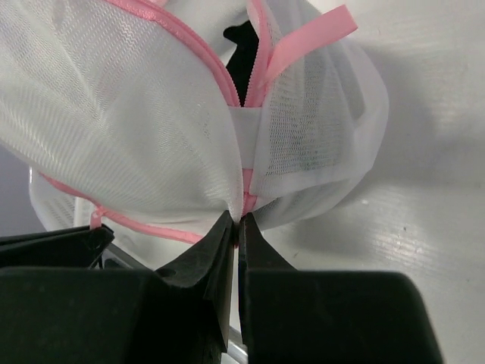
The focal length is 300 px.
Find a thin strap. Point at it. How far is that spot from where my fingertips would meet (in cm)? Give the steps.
Where the fingertips would meet: pixel (238, 217), depth ≈ 14.9 cm
Thin strap: pixel (336, 24), depth ≈ 11.3 cm
Forward = object depth − fingertip depth = 11.3 − 14.9 = -3.6 cm
Right of the fingertips ≈ 3.9 cm
Down from the fingertips ≈ -7.8 cm
Distance = √(forward² + right² + down²) = √((-3.6)² + 3.9² + (-7.8)²) = 9.4 cm
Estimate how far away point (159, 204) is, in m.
0.16
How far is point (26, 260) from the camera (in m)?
0.20
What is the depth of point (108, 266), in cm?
54.5
